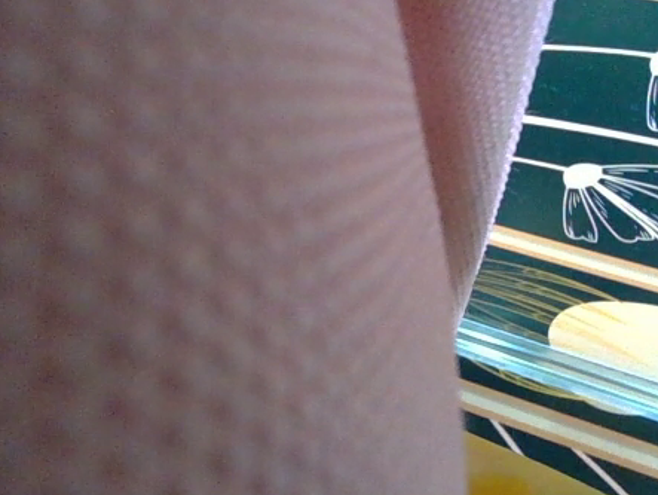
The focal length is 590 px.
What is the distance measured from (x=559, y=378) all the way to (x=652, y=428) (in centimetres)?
13.7

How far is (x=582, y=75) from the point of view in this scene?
456mm

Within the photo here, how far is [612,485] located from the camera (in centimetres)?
77.2

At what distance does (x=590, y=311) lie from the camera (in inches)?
28.75

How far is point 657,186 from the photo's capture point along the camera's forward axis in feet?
1.70

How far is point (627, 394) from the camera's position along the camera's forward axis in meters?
0.81

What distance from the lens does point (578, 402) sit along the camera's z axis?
832 mm

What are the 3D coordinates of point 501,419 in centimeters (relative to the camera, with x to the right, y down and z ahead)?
(24.6, 24.6, 83.6)

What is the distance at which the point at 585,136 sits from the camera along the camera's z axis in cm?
50.6

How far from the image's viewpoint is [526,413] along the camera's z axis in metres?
0.84

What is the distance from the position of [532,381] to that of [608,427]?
0.12 metres

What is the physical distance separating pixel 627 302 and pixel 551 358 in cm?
19.6

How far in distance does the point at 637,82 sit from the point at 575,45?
5.8 cm

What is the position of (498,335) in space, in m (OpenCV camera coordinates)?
(0.253, 0.130, 0.870)

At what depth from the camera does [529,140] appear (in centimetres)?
53.7

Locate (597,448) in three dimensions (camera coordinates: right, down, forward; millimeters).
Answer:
(370, 276, 797)
